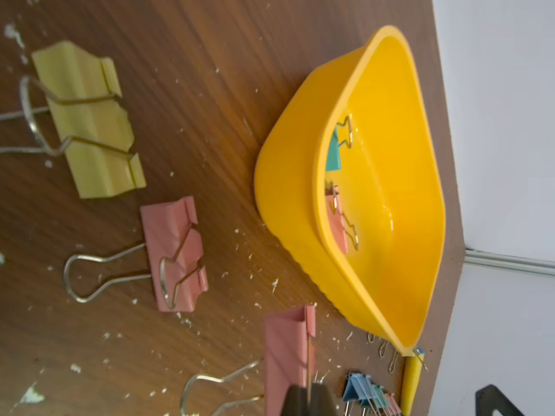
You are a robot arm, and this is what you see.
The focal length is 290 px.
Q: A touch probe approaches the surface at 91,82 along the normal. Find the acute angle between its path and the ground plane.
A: ~43°
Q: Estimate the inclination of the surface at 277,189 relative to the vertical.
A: ~11°
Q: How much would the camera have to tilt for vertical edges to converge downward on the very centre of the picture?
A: ~46°
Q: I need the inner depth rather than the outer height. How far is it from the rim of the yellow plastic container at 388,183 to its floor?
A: ~0.067 metres
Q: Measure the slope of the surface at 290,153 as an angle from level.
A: ~80°
